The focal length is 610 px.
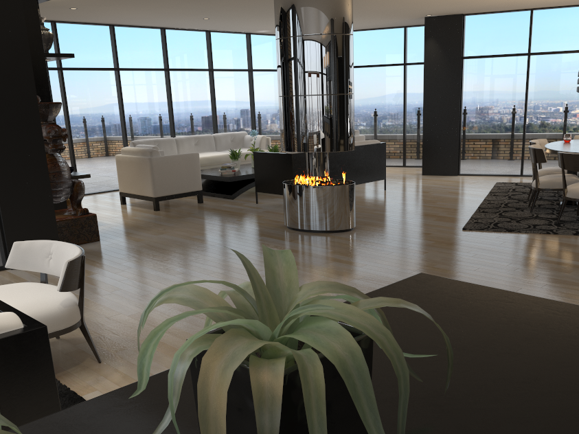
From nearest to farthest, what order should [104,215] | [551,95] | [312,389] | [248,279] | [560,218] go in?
1. [312,389]
2. [248,279]
3. [560,218]
4. [104,215]
5. [551,95]

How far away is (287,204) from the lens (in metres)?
7.00

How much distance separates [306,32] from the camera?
6419 millimetres

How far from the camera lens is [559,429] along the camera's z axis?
708 millimetres

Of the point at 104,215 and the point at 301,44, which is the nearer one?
the point at 301,44

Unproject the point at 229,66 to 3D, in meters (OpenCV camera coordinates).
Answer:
(-1.18, -2.93, 12.33)

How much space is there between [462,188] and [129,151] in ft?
16.7

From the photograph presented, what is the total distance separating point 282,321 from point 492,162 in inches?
430

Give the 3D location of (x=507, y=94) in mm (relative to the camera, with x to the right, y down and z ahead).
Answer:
(3752, -2103, 10548)

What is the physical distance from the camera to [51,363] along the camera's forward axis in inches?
83.0

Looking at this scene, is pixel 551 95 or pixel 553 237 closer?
pixel 553 237

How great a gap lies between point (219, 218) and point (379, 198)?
245 cm

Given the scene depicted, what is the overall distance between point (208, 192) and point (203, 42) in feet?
11.8

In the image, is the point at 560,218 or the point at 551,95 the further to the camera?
the point at 551,95

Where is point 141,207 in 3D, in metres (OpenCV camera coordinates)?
(-2.16, -0.14, 9.05)

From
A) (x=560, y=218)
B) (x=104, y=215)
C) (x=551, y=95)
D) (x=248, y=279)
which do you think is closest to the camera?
(x=248, y=279)

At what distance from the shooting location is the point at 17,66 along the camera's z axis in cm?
569

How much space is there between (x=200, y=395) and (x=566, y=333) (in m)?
0.73

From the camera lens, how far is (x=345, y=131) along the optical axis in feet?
21.6

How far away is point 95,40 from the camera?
10.4 metres

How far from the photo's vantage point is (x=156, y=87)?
11.3m

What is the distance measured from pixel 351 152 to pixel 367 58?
434 cm

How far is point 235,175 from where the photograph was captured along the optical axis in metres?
9.45
